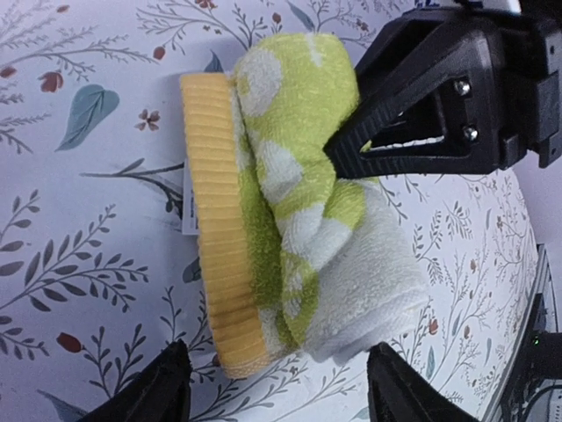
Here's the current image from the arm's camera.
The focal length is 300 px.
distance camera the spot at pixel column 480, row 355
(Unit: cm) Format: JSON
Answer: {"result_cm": 20.5}
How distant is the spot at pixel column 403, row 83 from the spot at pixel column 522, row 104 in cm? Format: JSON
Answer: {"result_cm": 5.1}
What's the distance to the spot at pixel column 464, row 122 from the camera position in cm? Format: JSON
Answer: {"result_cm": 10.2}
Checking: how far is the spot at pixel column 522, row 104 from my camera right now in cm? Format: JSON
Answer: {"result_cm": 8.6}
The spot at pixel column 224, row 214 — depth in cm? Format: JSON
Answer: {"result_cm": 10.3}
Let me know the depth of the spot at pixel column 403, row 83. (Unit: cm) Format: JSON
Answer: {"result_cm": 9.6}
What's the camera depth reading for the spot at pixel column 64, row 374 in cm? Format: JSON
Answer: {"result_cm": 7.7}
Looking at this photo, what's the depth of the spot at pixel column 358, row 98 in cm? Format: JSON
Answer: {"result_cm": 11.1}
